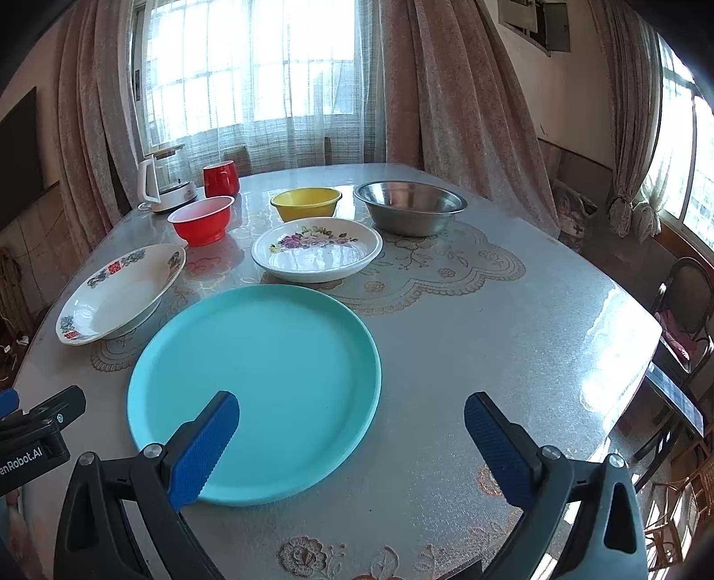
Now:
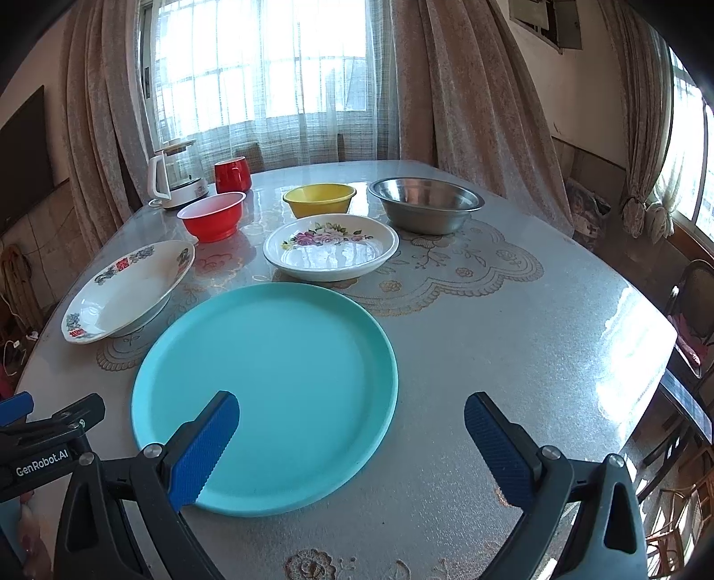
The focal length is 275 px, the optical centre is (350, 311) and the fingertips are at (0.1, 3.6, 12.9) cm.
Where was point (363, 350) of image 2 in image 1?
[349, 348]
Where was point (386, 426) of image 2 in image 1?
[370, 419]
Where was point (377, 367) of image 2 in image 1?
[361, 364]
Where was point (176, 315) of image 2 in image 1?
[167, 317]
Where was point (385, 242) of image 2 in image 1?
[370, 245]
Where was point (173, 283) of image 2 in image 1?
[165, 286]
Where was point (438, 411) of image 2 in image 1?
[422, 404]
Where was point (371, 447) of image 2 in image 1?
[356, 438]
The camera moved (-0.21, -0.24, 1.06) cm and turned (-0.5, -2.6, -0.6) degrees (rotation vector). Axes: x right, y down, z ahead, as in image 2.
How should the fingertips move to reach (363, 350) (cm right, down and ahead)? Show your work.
Same point in image 1: (349, 348)
Lens distortion: small
Corrected for the turn = (349, 348) rotated by (0.5, 2.6, 0.6) degrees = (361, 346)
Parallax in y = 346 − 350 = -4 px, too small to triangulate
Estimated depth ≈ 20.3 cm
Right of the camera = (x − centre x) × depth / focal length = (363 − 350) × 20.3 / 275 = 1.0 cm
Down from the camera = (y − centre y) × depth / focal length = (350 − 311) × 20.3 / 275 = 2.9 cm
Offset = (right, down, depth) − fingertips = (1.0, 2.9, 20.3) − (0.1, 3.6, 12.9) = (0.9, -0.7, 7.4) cm
If I closed now, would that point be between the fingertips? no
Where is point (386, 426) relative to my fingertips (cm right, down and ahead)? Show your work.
Same point in image 1: (370, 419)
Lens distortion: too large to triangulate
Estimated depth ≈ 14.8 cm
Right of the camera ≈ 2.1 cm
Down from the camera ≈ 6.6 cm
Offset = (right, down, depth) − fingertips = (2.1, 6.6, 14.8) − (0.1, 3.6, 12.9) = (2.0, 3.0, 1.9) cm
If I closed now, would that point be between the fingertips? no
